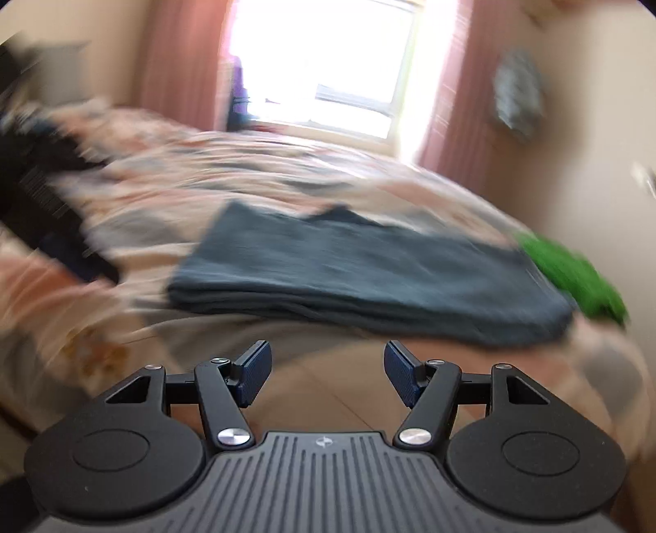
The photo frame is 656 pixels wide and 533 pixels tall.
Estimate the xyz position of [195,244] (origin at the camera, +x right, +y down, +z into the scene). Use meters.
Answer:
(-0.156, -0.044, 0.345)

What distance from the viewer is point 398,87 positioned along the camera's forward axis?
243.6 cm

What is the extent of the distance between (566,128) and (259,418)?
229.1 centimetres

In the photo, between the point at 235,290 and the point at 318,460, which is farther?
the point at 235,290

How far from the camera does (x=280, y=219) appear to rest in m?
0.426

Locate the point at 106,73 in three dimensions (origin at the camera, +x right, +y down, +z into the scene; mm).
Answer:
(-1316, -1255, 1179)

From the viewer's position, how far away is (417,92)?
217.5 centimetres

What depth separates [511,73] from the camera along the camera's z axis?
1.400m

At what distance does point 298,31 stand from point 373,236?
290.9cm

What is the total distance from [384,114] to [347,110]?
363 mm

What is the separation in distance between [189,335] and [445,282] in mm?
269

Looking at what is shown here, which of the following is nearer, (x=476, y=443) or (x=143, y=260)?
(x=476, y=443)

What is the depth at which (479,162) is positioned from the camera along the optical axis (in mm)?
1938

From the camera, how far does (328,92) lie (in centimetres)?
255.2

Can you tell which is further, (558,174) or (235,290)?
(558,174)

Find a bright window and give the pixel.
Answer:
(328, 61)

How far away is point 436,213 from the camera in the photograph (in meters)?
0.697

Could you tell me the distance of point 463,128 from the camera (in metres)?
1.795
